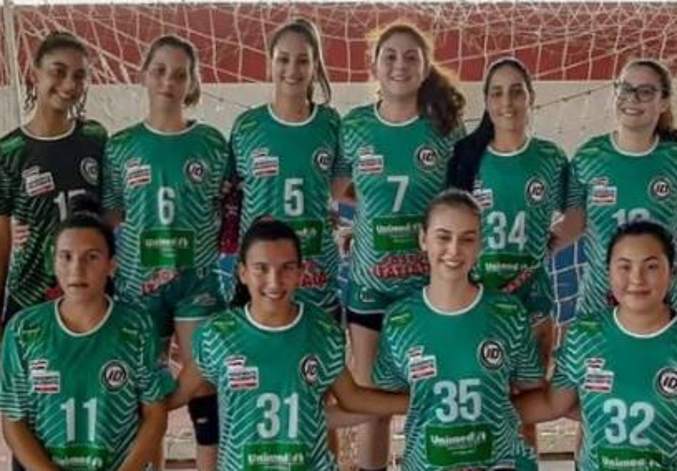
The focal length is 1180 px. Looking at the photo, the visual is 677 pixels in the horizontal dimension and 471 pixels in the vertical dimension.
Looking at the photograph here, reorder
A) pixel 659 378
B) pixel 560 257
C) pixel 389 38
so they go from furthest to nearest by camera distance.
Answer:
pixel 560 257
pixel 389 38
pixel 659 378

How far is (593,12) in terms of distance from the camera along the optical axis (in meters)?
6.44

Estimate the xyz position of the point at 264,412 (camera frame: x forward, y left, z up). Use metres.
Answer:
(2.69, 0.17, -0.40)

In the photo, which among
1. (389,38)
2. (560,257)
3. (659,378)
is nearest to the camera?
(659,378)

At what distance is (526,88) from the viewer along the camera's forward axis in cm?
311

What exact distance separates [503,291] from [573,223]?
0.97 feet

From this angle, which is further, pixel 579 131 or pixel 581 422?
pixel 579 131

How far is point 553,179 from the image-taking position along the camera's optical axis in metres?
3.15

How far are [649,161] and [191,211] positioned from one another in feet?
4.01

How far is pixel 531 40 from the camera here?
656 centimetres

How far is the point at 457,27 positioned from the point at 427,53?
10.5 ft

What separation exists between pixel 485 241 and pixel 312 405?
0.71 m

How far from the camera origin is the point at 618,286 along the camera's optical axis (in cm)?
255

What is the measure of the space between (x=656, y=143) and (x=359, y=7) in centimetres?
381

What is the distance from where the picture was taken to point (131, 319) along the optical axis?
280cm

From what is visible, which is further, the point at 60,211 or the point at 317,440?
the point at 60,211

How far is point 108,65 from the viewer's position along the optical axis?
5698mm

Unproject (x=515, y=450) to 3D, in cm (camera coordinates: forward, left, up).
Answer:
(270, -41, -50)

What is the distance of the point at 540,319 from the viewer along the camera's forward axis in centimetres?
319

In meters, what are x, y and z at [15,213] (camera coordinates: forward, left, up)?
(3.24, 0.86, 0.06)

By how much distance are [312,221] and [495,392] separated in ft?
2.52

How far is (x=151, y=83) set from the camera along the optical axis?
318 cm

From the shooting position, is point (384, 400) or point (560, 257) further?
point (560, 257)
